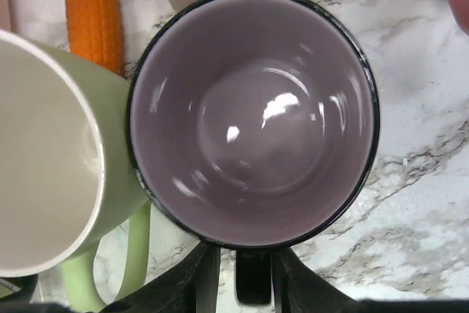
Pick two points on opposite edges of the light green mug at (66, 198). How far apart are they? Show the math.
Real size ≈ 9.0 cm
Opposite edges: (66, 52), (66, 293)
Size in pixels = 293 − 52 = 241 px
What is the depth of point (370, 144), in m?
0.115
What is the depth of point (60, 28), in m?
0.194
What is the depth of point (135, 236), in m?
0.180
